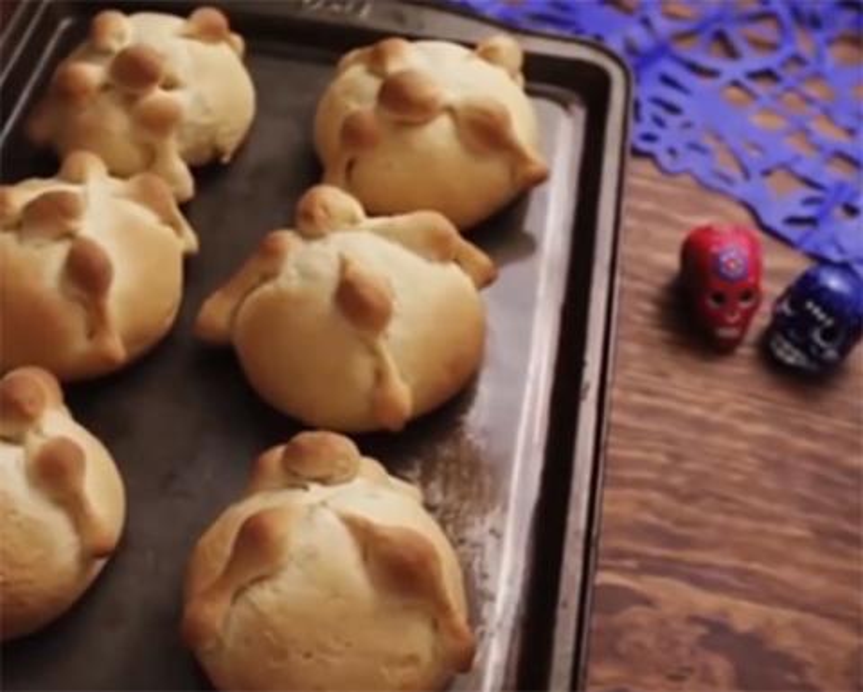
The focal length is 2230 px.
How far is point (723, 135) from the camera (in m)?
0.917
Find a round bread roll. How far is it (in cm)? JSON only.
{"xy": [355, 315], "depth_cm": 74.6}
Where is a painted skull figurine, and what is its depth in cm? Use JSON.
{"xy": [723, 281], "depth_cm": 82.5}
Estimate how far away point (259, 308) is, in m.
0.766
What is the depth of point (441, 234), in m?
0.769
